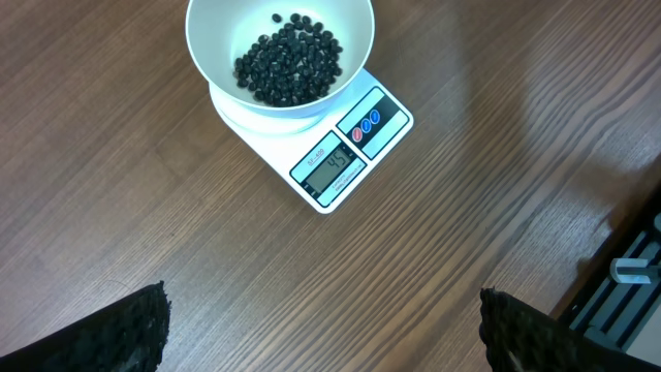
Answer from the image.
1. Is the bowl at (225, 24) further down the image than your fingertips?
no
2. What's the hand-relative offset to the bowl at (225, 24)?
107mm to the left / 71mm up / 303mm forward
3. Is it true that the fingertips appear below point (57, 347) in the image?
no
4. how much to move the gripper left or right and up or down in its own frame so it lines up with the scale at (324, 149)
7mm to the left / 51mm down
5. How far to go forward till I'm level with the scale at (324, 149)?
about 271mm
